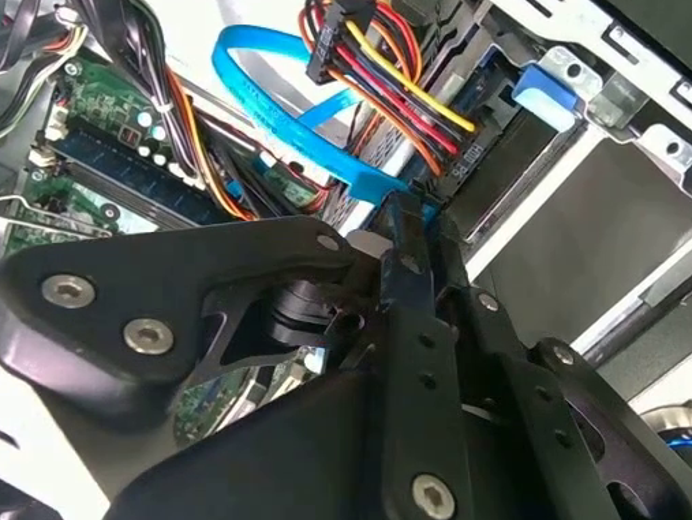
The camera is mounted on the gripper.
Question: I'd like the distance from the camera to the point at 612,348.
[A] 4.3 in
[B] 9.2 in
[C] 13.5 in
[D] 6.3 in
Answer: D

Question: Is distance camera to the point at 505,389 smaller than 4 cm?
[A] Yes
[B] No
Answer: B

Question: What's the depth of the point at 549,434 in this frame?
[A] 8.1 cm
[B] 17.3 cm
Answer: A

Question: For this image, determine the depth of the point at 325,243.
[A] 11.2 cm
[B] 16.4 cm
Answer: A

